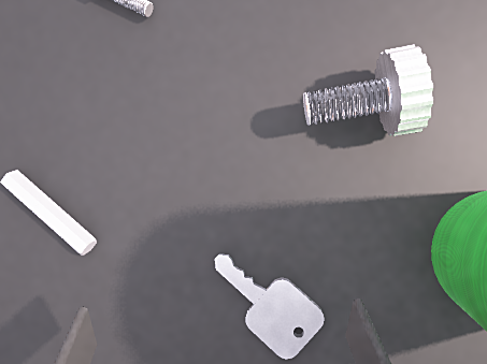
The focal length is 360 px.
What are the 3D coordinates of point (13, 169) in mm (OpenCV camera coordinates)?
(-101, -5, 154)

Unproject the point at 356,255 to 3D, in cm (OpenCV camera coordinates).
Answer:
(4.3, 2.8, 13.5)

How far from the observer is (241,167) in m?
0.142

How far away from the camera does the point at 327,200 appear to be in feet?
0.449

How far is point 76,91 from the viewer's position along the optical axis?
5.99 inches

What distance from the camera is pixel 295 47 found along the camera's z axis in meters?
0.141

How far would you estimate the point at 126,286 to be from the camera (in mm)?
146

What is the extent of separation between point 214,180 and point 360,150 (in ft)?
0.191

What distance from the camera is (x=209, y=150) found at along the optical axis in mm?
144

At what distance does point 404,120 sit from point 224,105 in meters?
0.067

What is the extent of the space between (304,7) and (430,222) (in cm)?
9.6

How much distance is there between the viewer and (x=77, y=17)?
154 millimetres

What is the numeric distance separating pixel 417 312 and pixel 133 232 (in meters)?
0.114

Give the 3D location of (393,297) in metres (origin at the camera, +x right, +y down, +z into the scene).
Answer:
(0.056, 0.043, 0.132)

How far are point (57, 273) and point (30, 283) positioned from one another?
1.3 cm

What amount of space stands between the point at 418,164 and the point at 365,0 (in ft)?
0.218

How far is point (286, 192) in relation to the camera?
0.139 m

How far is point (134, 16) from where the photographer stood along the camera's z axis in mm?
150
